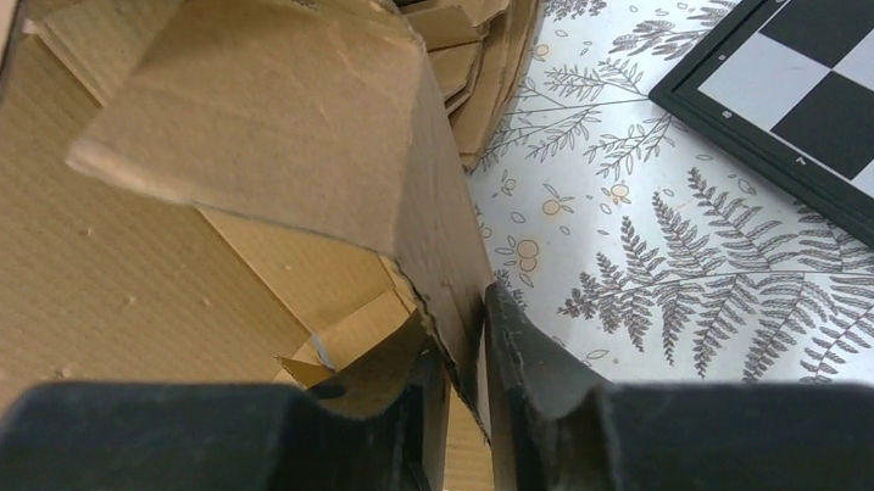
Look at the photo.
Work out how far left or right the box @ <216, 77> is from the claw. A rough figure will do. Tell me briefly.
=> 0.04 m to the left, roughly.
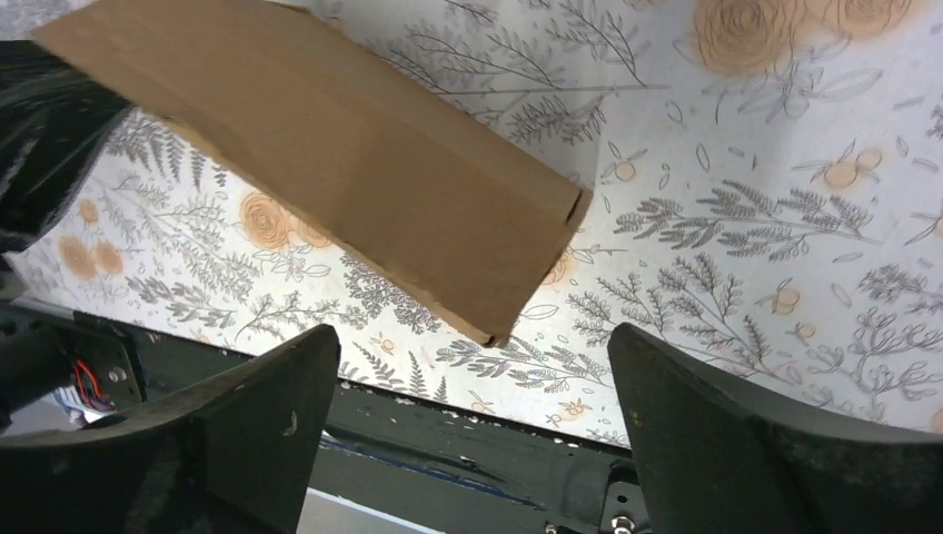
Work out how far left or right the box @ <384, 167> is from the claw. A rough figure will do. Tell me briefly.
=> 0.03 m to the left, roughly.
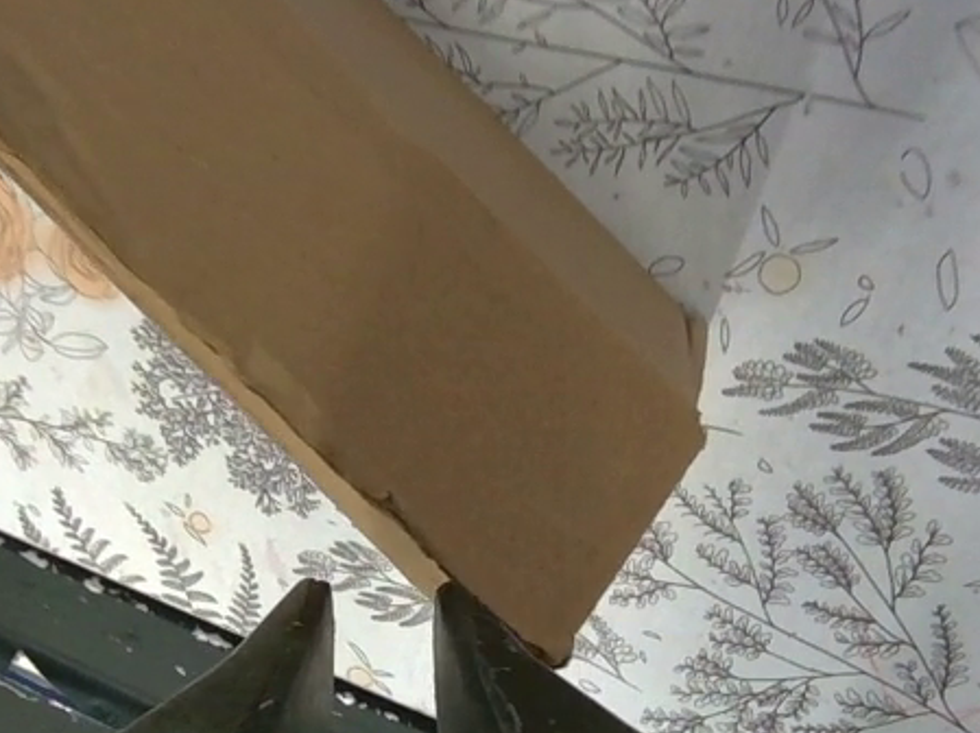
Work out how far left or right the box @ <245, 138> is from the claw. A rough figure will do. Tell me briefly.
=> 0.02 m to the left, roughly.
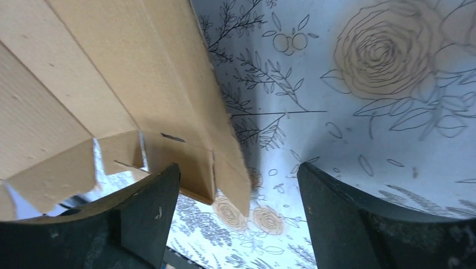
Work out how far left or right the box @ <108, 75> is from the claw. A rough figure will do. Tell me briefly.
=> 0.10 m to the left, roughly.
